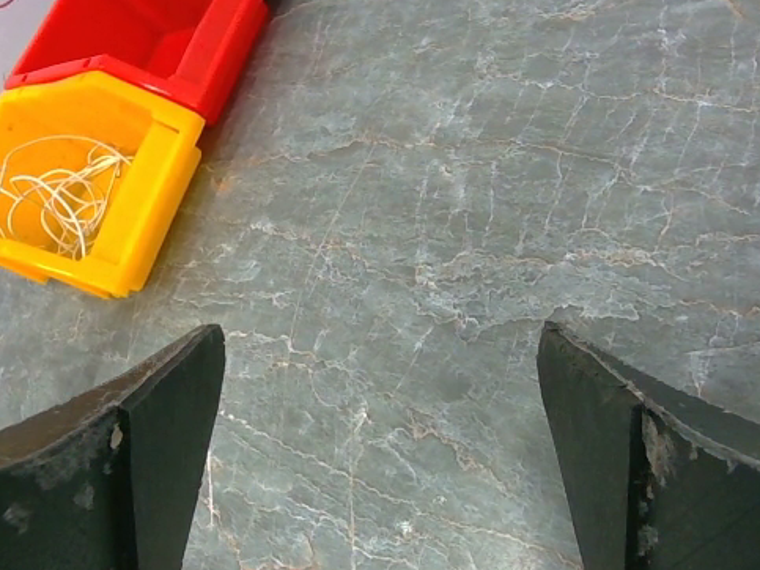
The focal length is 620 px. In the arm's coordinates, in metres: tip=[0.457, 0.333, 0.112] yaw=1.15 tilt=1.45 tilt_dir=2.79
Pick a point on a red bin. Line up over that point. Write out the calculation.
Red bin: pixel (164, 10)
Where the gripper would land: (514, 437)
Gap right in the image ≈ -0.231 m
Gap up in the image ≈ 0.364 m
Image right, in the arm's axes = (cos(yaw), sin(yaw)) = (cos(1.15), sin(1.15)) = (0.408, 0.913)
Image up, in the arm's axes = (-sin(yaw), cos(yaw)) = (-0.913, 0.408)
Move = gap right × image right + gap up × image up = -0.231 × (0.408, 0.913) + 0.364 × (-0.913, 0.408) = (-0.427, -0.062) m
Target = tip + move = (0.457, 0.333) + (-0.427, -0.062) = (0.030, 0.271) m
Distance to move = √((-0.427)² + (-0.062)²) = 0.431 m
Lined up already (within 0.02 m)? 0.431 ≥ 0.02, so no
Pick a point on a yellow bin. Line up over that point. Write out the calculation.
Yellow bin: pixel (92, 104)
Where the gripper would land: (514, 437)
Gap right in the image ≈ -0.226 m
Gap up in the image ≈ 0.229 m
Image right, in the arm's axes = (cos(yaw), sin(yaw)) = (cos(1.15), sin(1.15)) = (0.408, 0.913)
Image up, in the arm's axes = (-sin(yaw), cos(yaw)) = (-0.913, 0.408)
Move = gap right × image right + gap up × image up = -0.226 × (0.408, 0.913) + 0.229 × (-0.913, 0.408) = (-0.301, -0.113) m
Target = tip + move = (0.457, 0.333) + (-0.301, -0.113) = (0.156, 0.220) m
Distance to move = √((-0.301)² + (-0.113)²) = 0.322 m
Lined up already (within 0.02 m)? 0.322 ≥ 0.02, so no
